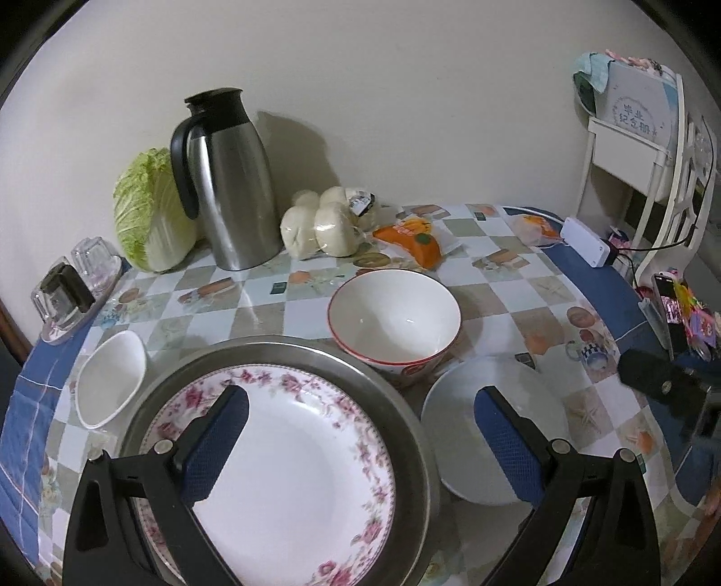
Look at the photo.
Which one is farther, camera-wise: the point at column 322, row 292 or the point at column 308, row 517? The point at column 322, row 292.
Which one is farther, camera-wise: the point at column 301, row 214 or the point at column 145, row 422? The point at column 301, row 214.
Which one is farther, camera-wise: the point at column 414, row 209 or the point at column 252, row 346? The point at column 414, row 209.
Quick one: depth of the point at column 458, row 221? 47cm.
